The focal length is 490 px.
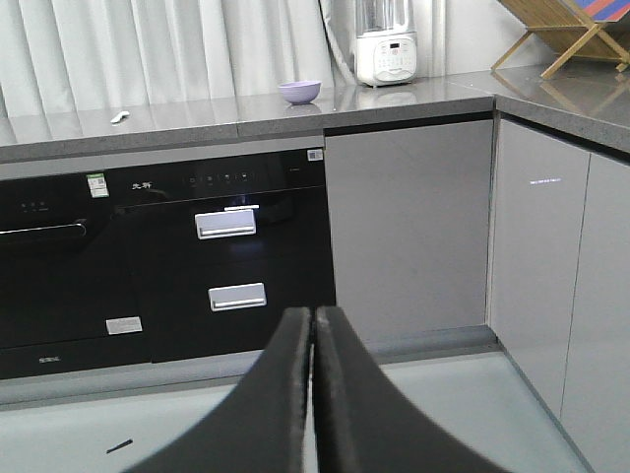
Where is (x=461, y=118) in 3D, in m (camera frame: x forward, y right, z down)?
(1.332, 0.392, -0.275)

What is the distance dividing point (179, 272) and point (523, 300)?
3.121 ft

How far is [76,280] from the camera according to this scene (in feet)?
4.712

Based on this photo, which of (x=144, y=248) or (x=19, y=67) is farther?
(x=19, y=67)

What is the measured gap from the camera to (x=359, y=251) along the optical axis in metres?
1.465

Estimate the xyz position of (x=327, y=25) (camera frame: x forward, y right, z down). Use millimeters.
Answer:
(1817, 45, -718)

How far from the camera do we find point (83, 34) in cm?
179.9

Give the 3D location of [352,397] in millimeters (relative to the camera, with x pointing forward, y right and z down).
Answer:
(80, 6, 28)

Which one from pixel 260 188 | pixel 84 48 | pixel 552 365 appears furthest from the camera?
pixel 84 48

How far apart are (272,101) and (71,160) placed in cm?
66.0

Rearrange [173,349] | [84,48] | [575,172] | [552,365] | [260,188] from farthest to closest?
[84,48]
[173,349]
[260,188]
[552,365]
[575,172]

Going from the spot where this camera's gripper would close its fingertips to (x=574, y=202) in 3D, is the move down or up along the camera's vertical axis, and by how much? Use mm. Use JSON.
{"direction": "up", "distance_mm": 67}

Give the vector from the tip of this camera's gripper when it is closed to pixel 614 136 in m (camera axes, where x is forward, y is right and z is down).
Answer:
(0.726, 0.508, -0.174)

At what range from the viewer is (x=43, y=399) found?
1.594 metres

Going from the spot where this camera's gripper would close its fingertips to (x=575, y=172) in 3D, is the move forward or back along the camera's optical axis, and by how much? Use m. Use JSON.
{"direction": "forward", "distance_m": 0.866}

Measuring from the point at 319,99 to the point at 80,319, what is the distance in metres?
0.995

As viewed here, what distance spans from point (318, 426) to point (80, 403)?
1710 mm

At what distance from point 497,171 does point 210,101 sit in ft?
3.389

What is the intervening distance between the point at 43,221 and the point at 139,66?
761 mm

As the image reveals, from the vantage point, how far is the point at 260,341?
5.000 ft

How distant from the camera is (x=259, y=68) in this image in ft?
6.146

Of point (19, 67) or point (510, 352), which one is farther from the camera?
point (19, 67)

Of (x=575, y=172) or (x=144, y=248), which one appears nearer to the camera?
(x=575, y=172)

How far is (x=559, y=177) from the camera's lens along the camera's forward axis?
3.426ft

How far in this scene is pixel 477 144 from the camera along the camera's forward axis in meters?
1.358

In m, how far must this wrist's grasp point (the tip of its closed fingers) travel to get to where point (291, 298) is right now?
1.378

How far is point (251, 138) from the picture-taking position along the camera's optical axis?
131.7cm
